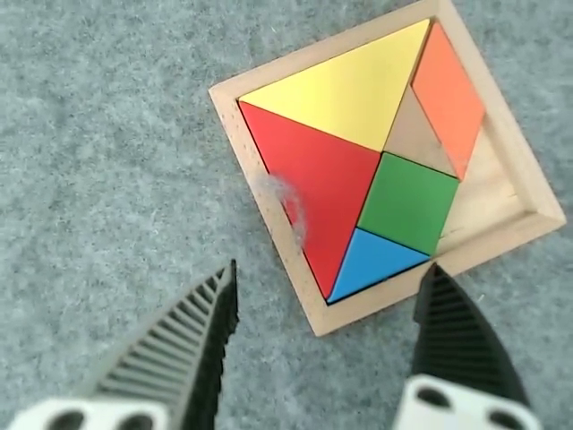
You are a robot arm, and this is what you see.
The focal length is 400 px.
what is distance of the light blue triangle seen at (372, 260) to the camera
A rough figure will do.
That's 17 cm.
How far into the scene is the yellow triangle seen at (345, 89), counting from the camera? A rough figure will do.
Close to 18 cm.
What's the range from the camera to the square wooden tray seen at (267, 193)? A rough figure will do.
Close to 18 cm.
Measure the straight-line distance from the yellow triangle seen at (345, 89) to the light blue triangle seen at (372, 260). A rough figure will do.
~8 cm
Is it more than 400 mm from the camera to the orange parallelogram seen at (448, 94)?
no
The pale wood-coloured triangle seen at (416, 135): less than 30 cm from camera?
yes
